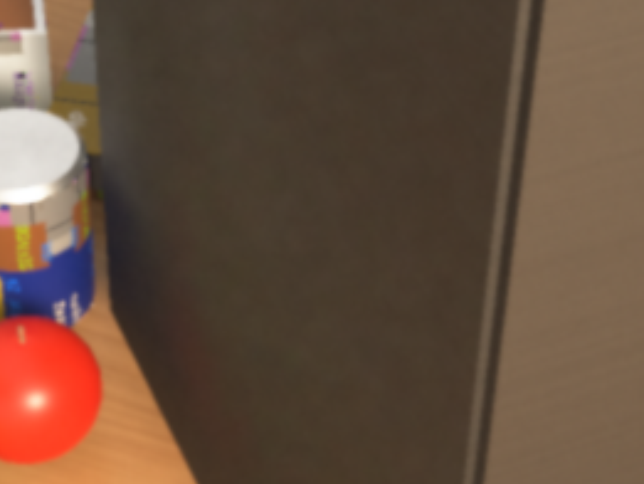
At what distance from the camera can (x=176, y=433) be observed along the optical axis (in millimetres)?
1113

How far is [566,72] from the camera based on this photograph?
59.2 centimetres

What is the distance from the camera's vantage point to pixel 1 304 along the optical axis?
1.148 m

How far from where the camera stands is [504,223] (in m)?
0.636
